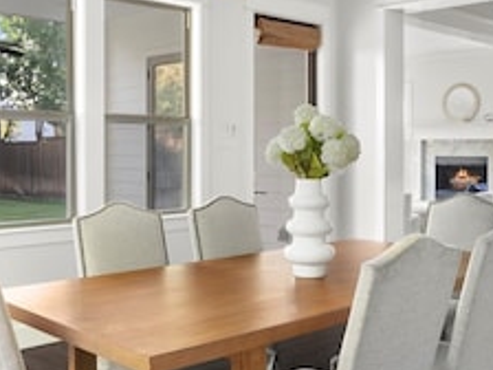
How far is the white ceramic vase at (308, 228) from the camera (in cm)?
278.8
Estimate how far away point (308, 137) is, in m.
2.713
